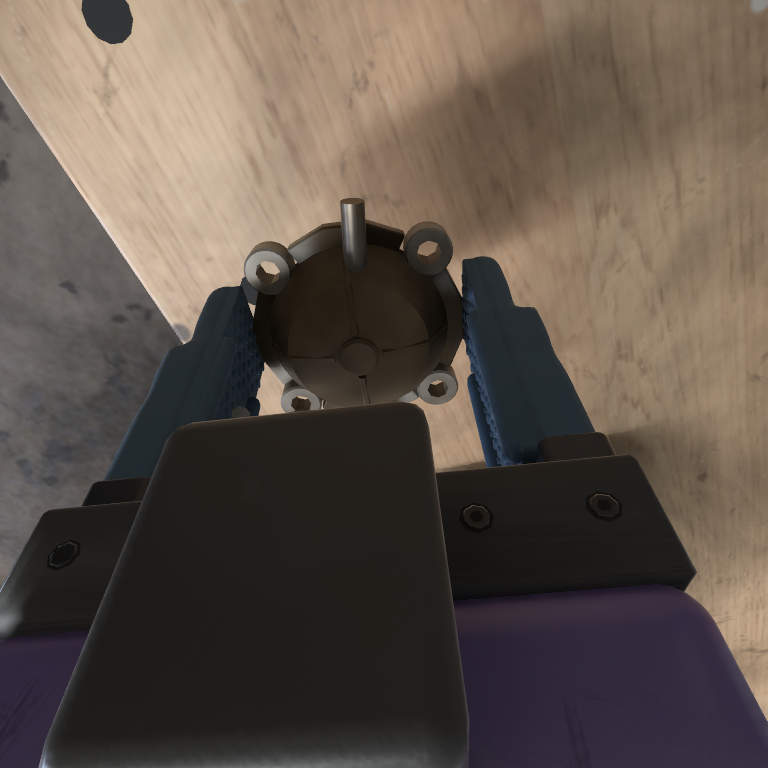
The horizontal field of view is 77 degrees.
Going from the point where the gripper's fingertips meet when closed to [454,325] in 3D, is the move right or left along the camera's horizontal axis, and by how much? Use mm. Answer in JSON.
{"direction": "right", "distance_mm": 31}

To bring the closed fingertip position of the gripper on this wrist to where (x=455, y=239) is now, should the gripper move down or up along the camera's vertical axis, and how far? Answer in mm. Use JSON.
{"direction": "up", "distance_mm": 47}

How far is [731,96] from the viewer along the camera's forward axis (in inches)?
8.10

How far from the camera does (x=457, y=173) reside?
0.220 meters

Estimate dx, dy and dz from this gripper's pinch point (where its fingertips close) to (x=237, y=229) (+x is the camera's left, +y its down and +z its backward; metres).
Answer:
(0.062, -0.050, -0.075)

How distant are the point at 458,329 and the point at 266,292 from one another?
61 millimetres

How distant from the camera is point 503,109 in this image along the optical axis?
0.207 meters

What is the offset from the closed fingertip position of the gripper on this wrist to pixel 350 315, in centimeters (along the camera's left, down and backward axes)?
(0.1, 0.5, 2.2)

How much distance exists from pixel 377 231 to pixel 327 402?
2.43 inches

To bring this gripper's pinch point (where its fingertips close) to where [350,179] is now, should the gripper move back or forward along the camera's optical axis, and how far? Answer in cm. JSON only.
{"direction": "forward", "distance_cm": 6.4}

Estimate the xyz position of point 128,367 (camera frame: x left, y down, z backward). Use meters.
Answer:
(0.675, -0.044, -1.279)

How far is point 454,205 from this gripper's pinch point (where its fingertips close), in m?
0.102

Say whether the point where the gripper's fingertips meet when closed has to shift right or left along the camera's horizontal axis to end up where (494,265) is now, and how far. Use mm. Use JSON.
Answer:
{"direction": "right", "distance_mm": 40}

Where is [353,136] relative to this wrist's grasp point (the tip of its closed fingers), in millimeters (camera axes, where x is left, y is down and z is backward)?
(5, -84, -55)

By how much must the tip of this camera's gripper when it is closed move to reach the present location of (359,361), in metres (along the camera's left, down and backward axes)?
(-0.001, 0.017, 0.016)

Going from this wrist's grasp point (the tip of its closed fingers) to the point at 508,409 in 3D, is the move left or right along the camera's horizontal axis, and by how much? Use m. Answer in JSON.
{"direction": "right", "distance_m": 0.034}

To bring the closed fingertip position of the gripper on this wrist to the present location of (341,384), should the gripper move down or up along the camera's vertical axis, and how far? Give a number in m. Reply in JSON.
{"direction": "down", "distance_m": 0.024}

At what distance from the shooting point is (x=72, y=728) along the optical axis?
3.5 cm

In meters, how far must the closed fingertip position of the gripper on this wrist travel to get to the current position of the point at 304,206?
0.096
